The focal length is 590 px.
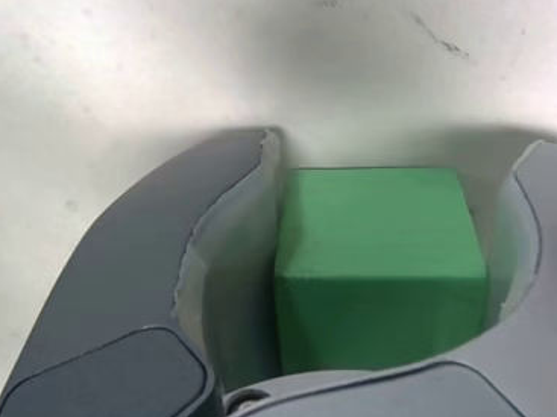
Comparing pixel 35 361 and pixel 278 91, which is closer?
pixel 35 361

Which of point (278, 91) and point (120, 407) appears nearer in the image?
point (120, 407)

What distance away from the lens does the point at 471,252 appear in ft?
0.377

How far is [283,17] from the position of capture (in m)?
0.125

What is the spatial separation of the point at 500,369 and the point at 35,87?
0.121m

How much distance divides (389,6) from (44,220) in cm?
10.7

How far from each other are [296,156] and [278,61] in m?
0.025

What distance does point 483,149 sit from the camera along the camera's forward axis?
0.140 meters

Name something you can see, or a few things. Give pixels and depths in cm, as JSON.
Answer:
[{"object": "green cube", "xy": [380, 260], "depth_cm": 11.5}]

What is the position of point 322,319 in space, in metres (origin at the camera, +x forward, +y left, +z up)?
(0.118, -0.009, -0.022)

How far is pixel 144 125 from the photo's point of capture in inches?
5.62

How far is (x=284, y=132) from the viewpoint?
0.141 meters

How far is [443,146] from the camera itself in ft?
0.460

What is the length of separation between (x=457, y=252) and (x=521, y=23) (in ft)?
0.164

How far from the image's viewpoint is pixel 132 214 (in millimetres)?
96

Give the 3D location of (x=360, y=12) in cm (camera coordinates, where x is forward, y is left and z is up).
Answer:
(12.3, -1.7, 4.1)

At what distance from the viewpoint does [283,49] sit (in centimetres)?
12.9
